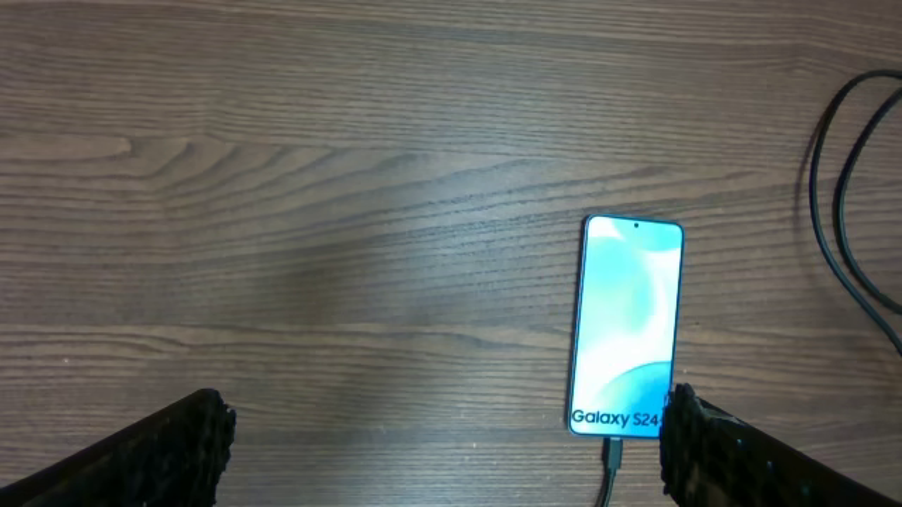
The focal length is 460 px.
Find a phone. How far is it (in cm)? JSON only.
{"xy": [627, 302], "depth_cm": 33.0}
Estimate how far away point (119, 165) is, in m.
0.300
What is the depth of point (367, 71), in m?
0.319
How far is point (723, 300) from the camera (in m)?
0.347
